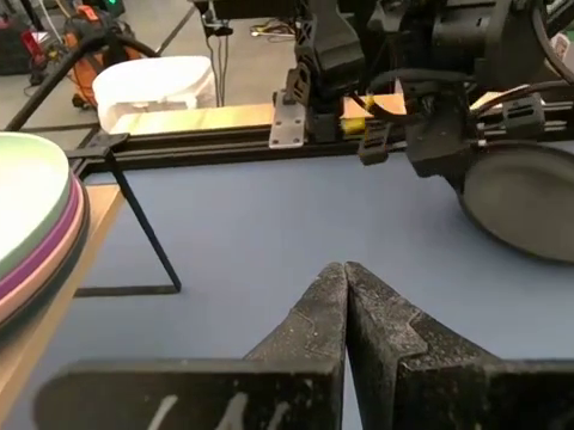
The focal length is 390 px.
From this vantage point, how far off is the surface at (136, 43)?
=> about 241.0 cm
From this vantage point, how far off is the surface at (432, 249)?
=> about 40.2 cm
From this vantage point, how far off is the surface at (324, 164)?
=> about 54.1 cm
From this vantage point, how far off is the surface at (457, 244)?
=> about 40.3 cm
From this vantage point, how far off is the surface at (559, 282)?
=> about 34.9 cm
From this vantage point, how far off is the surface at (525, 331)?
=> about 31.9 cm
